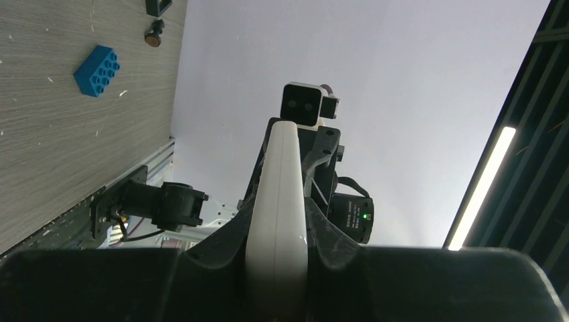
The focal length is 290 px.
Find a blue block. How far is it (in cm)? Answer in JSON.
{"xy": [97, 70], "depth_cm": 36.0}
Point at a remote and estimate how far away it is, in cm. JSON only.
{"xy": [278, 194], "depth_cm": 9.0}
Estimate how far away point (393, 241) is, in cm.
97.1
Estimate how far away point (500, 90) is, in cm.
83.3
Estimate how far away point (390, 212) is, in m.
0.935
